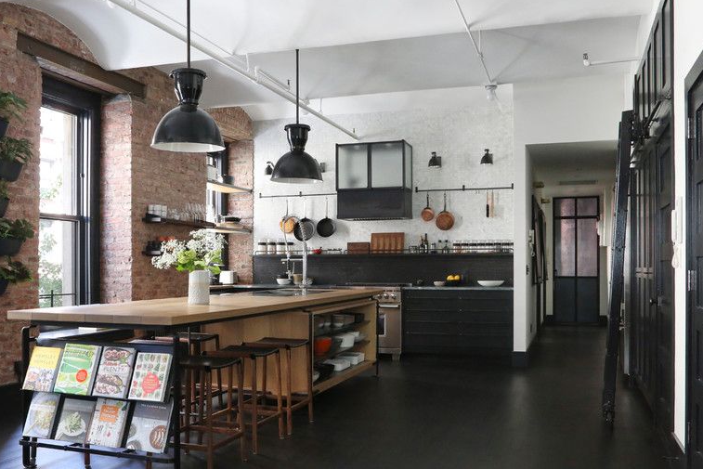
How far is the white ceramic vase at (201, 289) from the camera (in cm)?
468.8
